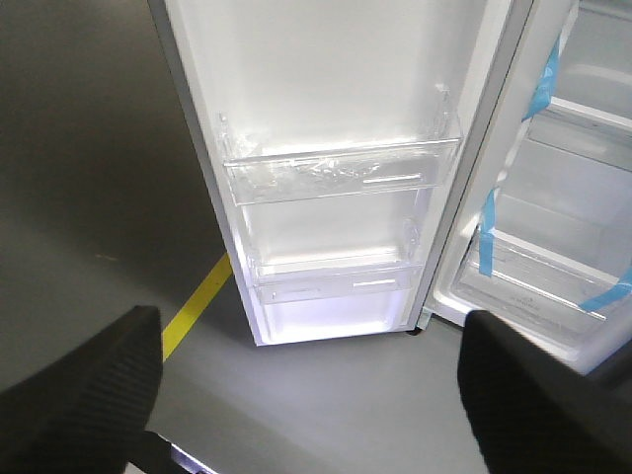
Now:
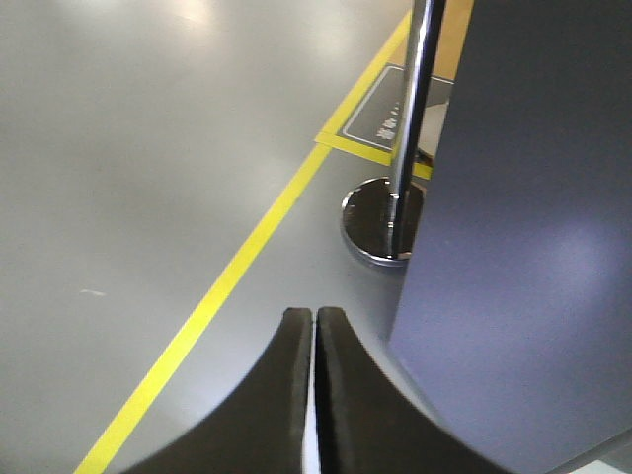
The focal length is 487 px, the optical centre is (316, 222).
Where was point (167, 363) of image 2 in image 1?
[178, 328]
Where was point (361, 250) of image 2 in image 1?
hidden
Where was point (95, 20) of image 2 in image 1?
out of view
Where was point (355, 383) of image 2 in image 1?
on the gripper
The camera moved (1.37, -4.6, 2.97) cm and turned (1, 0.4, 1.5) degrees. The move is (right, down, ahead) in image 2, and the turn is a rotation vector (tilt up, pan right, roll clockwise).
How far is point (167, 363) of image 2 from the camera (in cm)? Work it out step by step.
Same point in image 1: (178, 328)
Lens distortion: small
Corrected for the turn = (178, 328) rotated by (-1, -0.4, -1.5) degrees = (177, 341)
Parallax in y = 341 - 363 = -22 px
Pixels from centre = 341 - 222 = 119 px
Depth = (focal length · move down - pixels from centre · move ahead) / parallax = (487 · (-4.6) - 119 · 2.97) / (-22) = (-2240.2 - 353.43) / (-22) = -2593.63 / (-22) = 117.9 cm
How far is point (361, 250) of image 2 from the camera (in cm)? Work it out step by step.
Same point in image 1: hidden, so can't triangulate
Depth ≈ 131.4 cm
